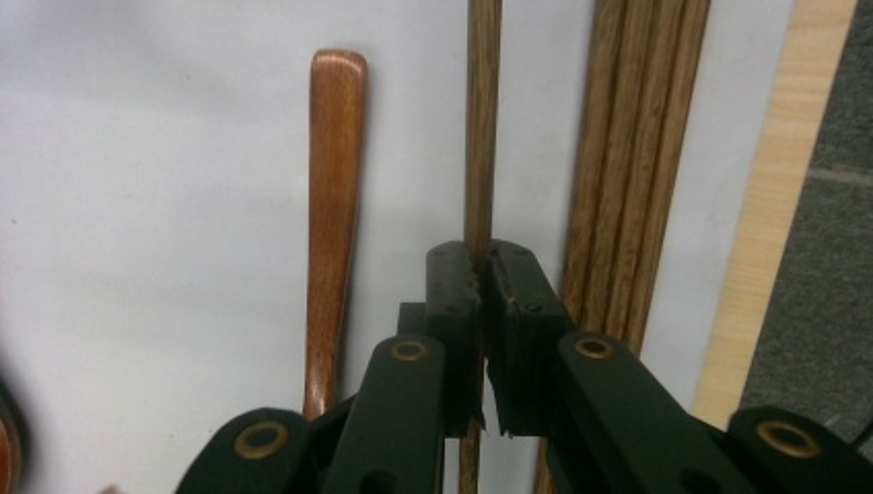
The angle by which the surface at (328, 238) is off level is 2°.
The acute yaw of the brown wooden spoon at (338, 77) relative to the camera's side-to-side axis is 85°.
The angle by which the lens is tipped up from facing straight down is 11°.
